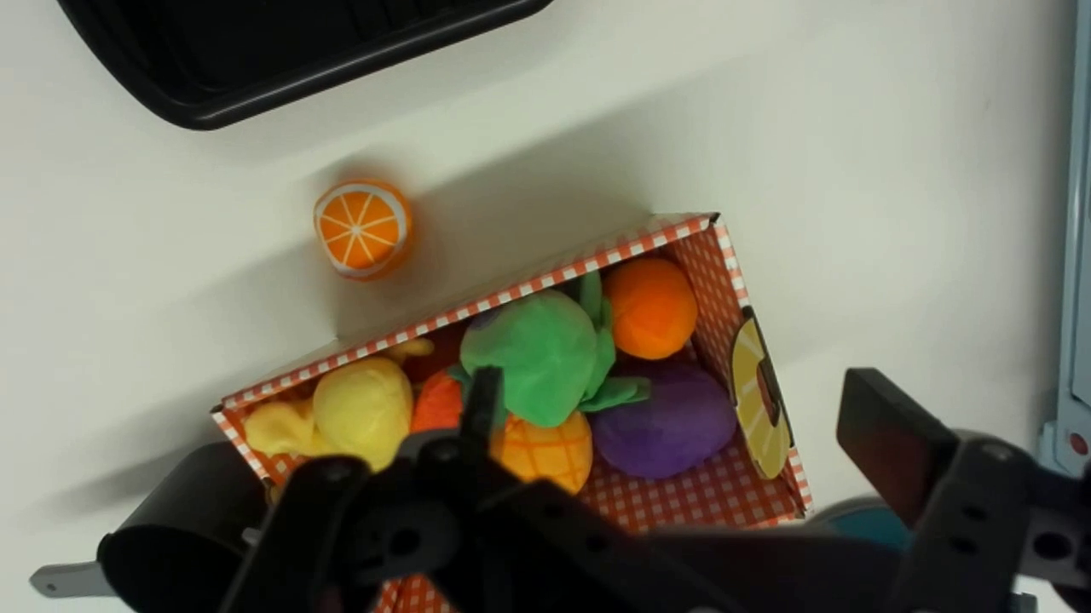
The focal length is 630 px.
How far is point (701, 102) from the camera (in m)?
0.34
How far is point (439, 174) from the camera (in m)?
0.36
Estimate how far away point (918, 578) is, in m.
0.07
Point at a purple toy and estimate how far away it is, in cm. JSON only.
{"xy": [657, 435], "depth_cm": 34.7}
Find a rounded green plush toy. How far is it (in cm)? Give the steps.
Pixel: (543, 337)
Edge pixels: (520, 299), (565, 419)
Apparent span = sqrt((565 - 520)^2 + (419 - 299)^2) = 128 px
Real span: about 6.3 cm
Distance = focal length * real span / apparent span = 630 * 6.3 / 128 = 31.0 cm
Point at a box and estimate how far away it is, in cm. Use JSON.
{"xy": [721, 495], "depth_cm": 35.7}
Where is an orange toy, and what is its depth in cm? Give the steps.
Pixel: (361, 211)
Edge pixels: (343, 183), (388, 272)
Apparent span = sqrt((388 - 343)^2 + (272 - 183)^2) = 100 px
Real span: about 5.3 cm
Distance = focal length * real span / apparent span = 630 * 5.3 / 100 = 33.4 cm
